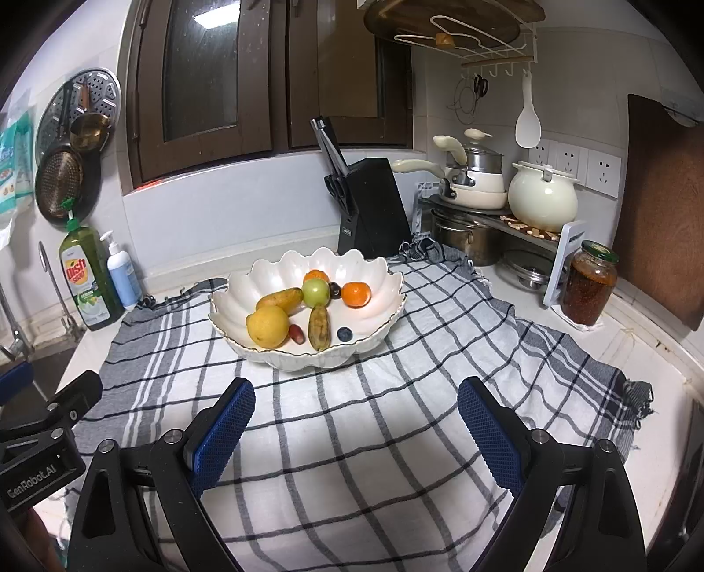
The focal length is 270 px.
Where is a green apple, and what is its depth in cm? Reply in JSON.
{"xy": [316, 291], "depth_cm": 41.8}
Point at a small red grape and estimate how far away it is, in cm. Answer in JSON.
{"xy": [296, 333], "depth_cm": 36.7}
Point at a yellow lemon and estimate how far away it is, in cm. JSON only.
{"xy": [267, 327], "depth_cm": 33.5}
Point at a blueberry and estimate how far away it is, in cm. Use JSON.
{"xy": [344, 335], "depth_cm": 36.9}
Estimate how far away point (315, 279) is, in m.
0.430
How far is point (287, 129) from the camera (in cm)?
55.5
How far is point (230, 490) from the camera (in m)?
0.193
